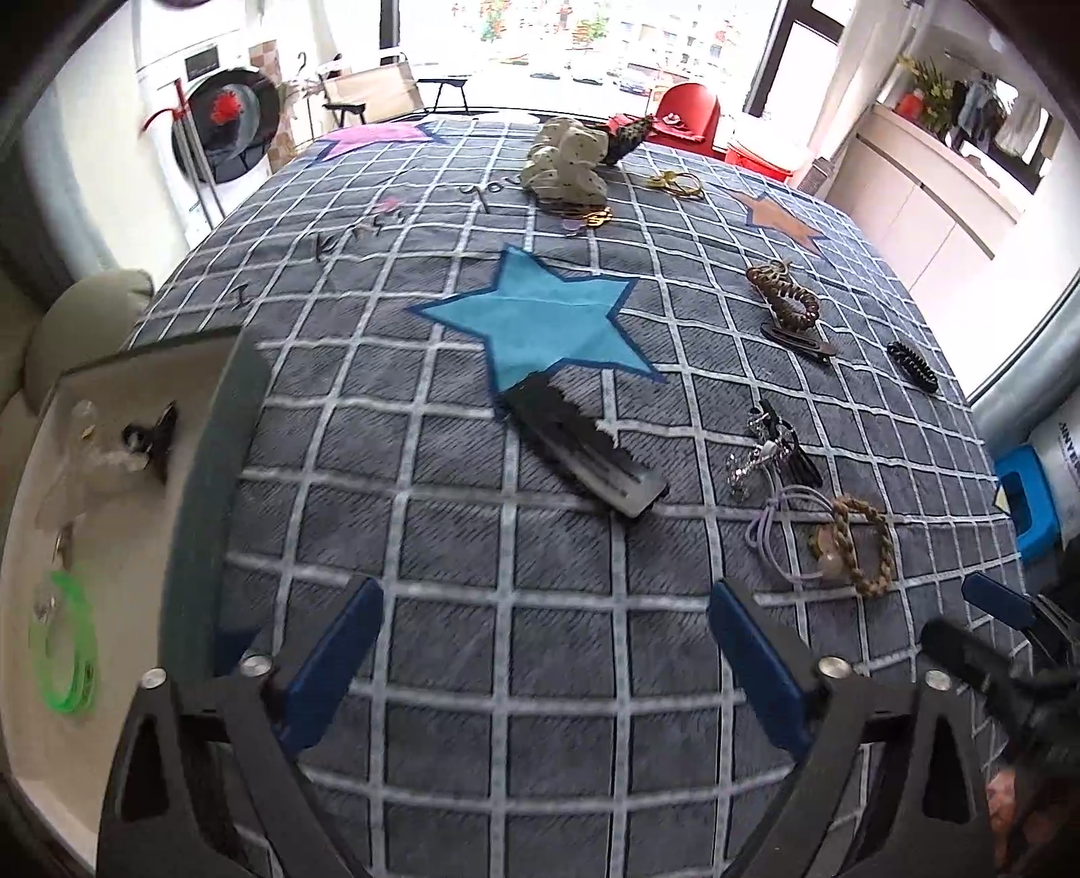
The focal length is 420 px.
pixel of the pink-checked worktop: no pink-checked worktop in view
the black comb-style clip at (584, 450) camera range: 6.7 inches
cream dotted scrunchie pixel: (564, 166)
